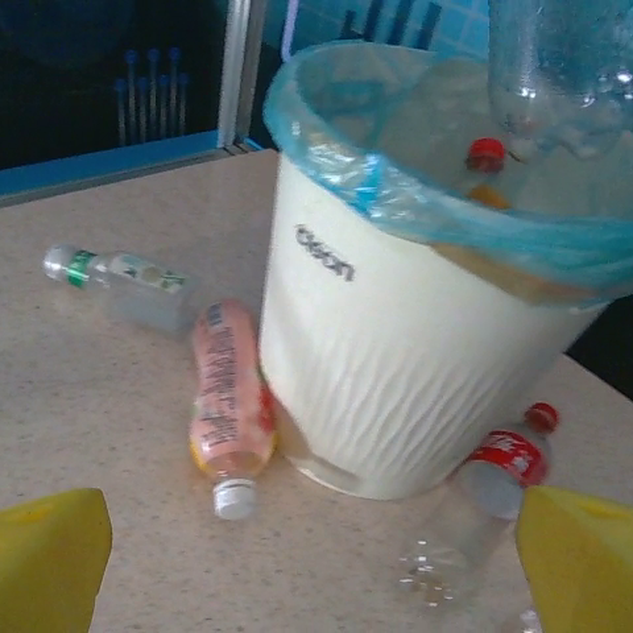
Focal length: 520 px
If the camera's axes are x right, y up, z forward, what are the coordinates of the pink bottle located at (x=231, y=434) relative to the camera, in inches? (-2.2, -3.4, 15.6)
Where is the red label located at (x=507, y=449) located with respect to the camera? Answer as x, y, z in inches, with axes x right, y up, z forward. (6.9, -4.4, 17.6)
